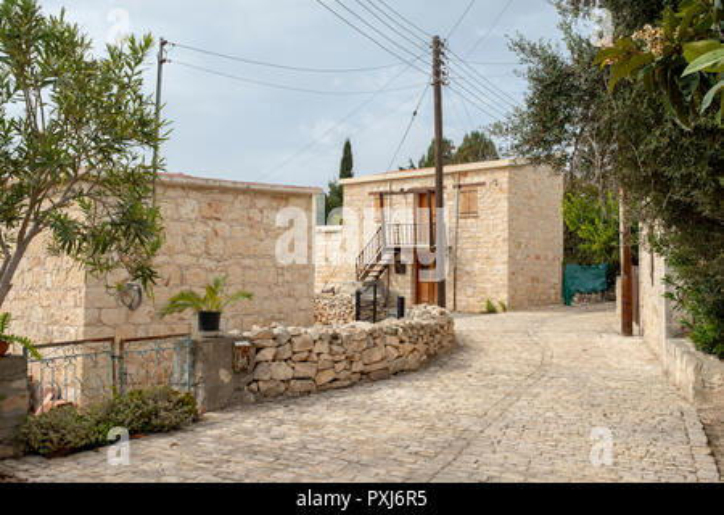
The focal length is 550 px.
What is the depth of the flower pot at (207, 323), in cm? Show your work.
Endpoints: (197, 321), (220, 321)
Actual span ~ 27.4 cm
Span in pixels = 220 - 197 = 23 px
Distance = focal length * actual span / span in pixels = 550 * 27.4 / 23 = 655.2 cm
